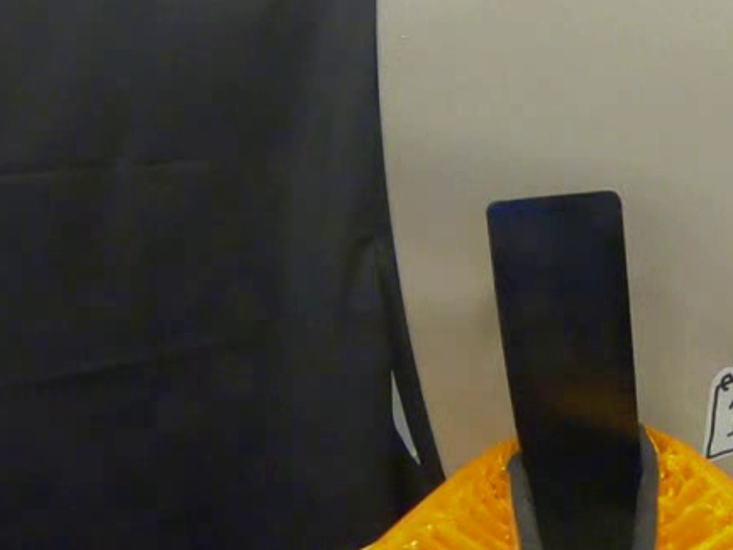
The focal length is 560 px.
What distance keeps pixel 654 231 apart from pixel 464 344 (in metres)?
0.063

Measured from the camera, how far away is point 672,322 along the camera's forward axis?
0.135 meters

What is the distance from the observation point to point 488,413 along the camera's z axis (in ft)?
0.450

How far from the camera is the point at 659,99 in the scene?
126 millimetres

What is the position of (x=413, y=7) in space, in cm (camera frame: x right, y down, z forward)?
(0.7, -7.7, 12.5)

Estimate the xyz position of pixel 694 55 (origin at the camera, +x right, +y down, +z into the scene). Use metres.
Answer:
(0.091, -0.074, 0.123)

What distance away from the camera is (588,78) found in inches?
4.91

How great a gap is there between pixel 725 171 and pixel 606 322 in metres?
0.077

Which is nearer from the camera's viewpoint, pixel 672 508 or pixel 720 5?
pixel 672 508

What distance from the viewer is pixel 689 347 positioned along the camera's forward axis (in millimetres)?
136

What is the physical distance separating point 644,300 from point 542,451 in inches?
2.34

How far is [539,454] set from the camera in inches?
4.28

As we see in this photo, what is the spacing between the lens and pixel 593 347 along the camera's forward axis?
102 millimetres

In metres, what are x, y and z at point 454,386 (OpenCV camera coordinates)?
(0.021, 0.033, 0.137)

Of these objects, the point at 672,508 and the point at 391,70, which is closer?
the point at 672,508

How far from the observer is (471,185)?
0.130 m

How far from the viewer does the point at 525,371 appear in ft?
0.353

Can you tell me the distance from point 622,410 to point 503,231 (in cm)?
5.1

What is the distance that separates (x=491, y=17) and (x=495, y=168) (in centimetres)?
4.6
